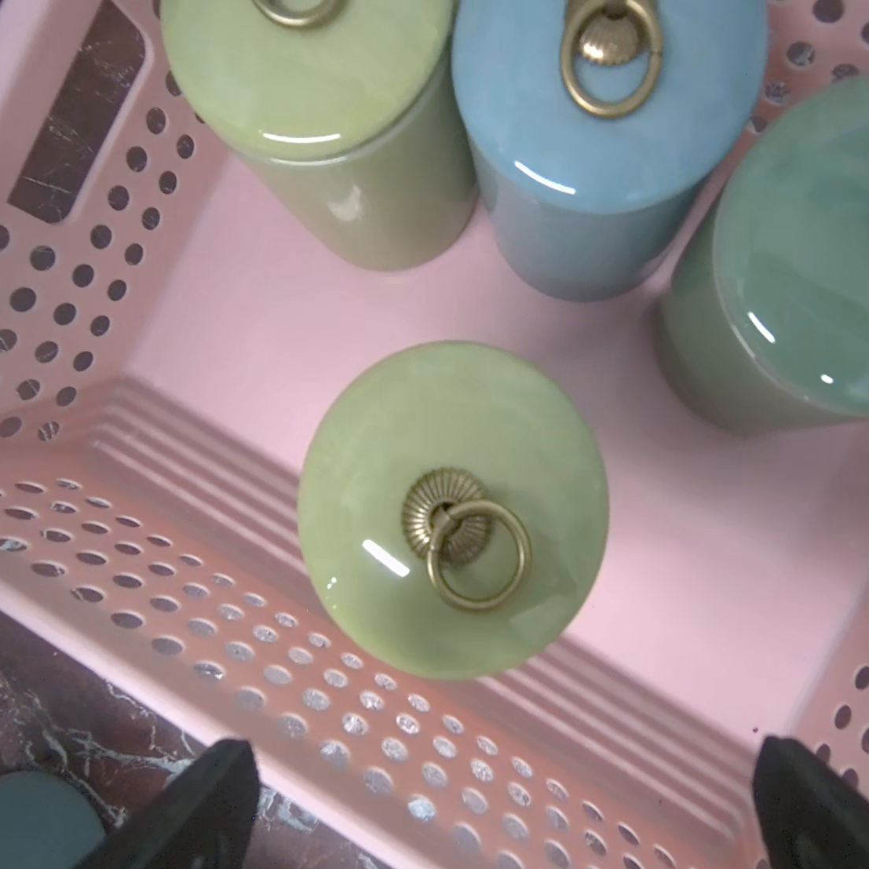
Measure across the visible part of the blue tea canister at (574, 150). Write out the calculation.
Real span ≈ 6.5 cm
Edge pixels: (472, 150), (728, 150)
Span in the image = 728 − 472 = 256 px
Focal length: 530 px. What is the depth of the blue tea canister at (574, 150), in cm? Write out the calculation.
Distance from the camera = focal length × real span / span in the image = 530 × 6.5 / 256 = 13.5 cm
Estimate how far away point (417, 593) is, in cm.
12.6
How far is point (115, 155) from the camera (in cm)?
18.7
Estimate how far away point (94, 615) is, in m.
0.16
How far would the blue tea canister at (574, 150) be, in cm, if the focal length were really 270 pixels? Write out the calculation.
Distance from the camera = focal length × real span / span in the image = 270 × 6.5 / 256 = 6.9 cm
